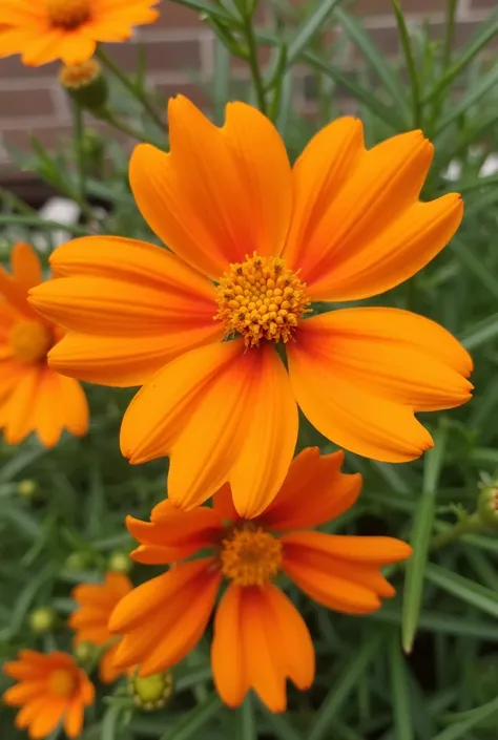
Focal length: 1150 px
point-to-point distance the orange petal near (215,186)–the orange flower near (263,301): 1.6 centimeters
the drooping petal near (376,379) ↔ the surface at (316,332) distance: 1.4 centimeters
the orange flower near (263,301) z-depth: 14.7 centimeters
